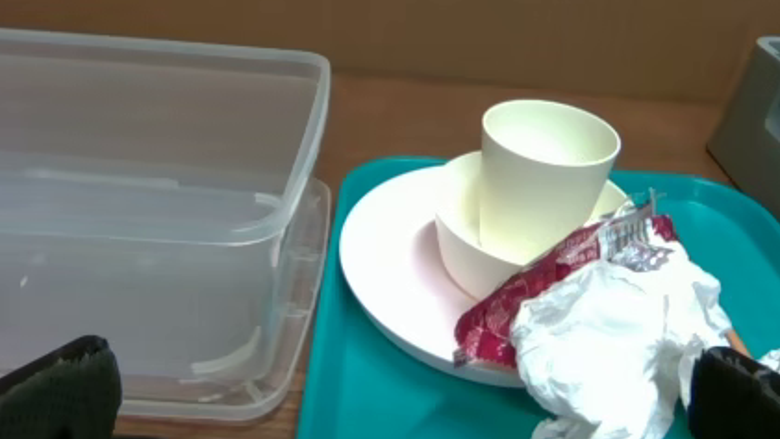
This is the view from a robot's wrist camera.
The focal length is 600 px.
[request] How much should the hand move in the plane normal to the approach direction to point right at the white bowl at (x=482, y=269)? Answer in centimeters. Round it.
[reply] 4 right and 12 down
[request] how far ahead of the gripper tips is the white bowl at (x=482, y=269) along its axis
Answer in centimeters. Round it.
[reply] 18
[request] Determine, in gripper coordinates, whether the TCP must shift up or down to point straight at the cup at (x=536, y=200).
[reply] down
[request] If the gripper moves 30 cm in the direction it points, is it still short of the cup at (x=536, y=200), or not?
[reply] no
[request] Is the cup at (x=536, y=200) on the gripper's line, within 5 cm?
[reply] no
